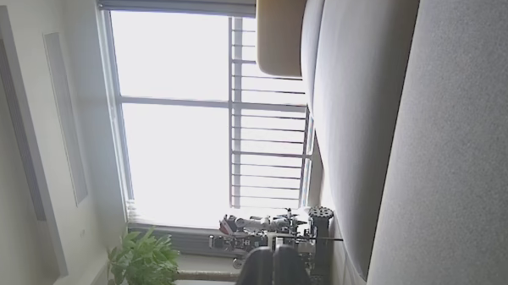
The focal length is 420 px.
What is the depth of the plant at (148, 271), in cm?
373.0
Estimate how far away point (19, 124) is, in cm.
315.5
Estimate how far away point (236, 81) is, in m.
3.77
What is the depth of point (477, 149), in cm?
23.3
